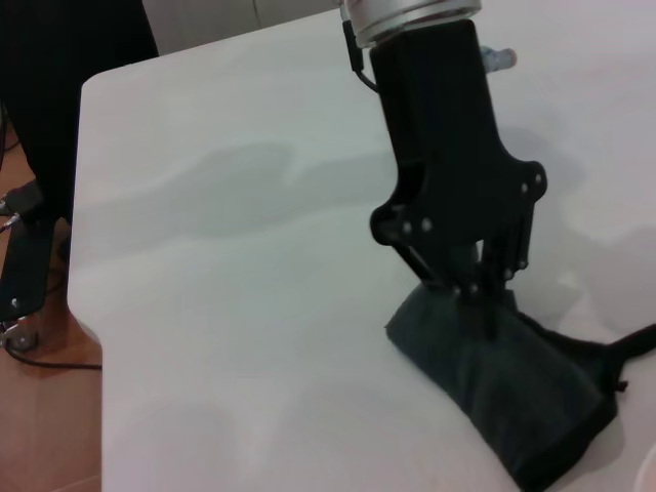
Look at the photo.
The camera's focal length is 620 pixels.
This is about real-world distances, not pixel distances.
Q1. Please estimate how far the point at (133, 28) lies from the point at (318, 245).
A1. 0.809 m

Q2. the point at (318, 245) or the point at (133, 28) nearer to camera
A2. the point at (318, 245)

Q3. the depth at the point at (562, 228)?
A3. 0.405 m

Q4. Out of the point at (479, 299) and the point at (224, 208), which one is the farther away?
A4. the point at (224, 208)

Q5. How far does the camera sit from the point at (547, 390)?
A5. 0.290 m

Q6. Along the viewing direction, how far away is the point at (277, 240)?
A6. 0.436 m

